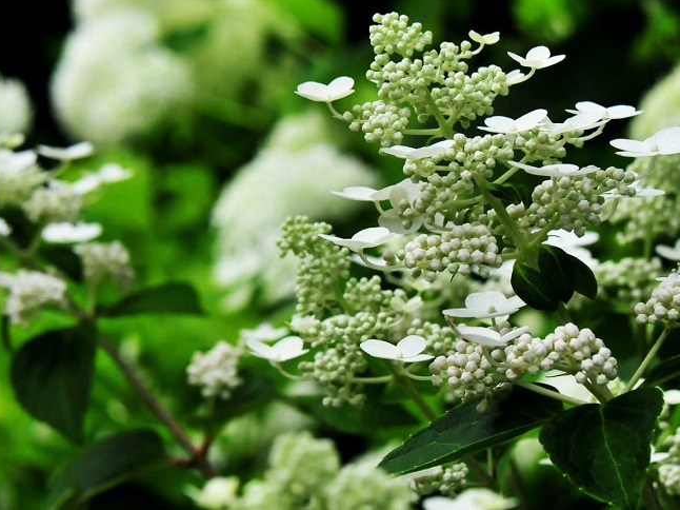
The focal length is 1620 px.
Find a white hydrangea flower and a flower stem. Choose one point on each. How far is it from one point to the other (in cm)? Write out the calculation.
White hydrangea flower: at (285, 196), depth ≈ 111.1 cm
Flower stem: at (157, 407), depth ≈ 72.5 cm
Offset in the image plane ≈ 10.0 cm
Depth offset = 111.1 − 72.5 = 38.6 cm
Total distance = √(offset in the image plane² + depth offset²) = √(10.0² + 38.6²) = 39.9 cm
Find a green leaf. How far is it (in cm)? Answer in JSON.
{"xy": [472, 430], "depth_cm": 54.1}
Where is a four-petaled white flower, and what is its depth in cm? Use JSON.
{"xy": [656, 144], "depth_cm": 56.8}
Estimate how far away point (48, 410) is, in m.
0.691
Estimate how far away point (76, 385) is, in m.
0.694
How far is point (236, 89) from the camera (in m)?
1.439
